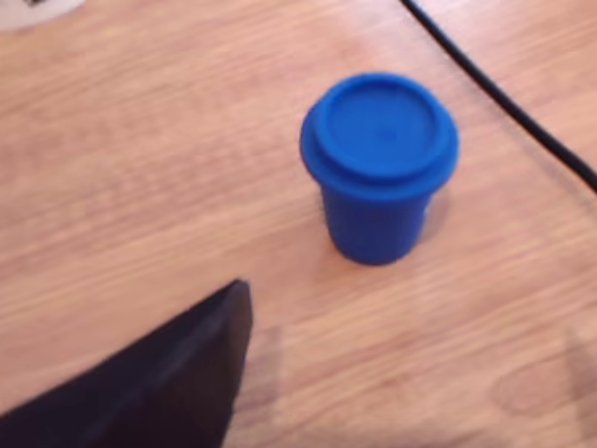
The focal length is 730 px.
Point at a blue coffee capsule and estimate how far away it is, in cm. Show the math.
Position in the image: (379, 160)
Endpoints: (321, 188), (458, 138)
Size in pixels = sqrt((458 - 321)**2 + (188 - 138)**2) = 146 px
True size ~ 3.2 cm
Depth = focal length * true size / size in pixels = 730 * 3.2 / 146 = 16.0 cm
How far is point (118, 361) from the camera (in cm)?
10.0
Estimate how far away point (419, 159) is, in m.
0.153
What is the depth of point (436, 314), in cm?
17.9
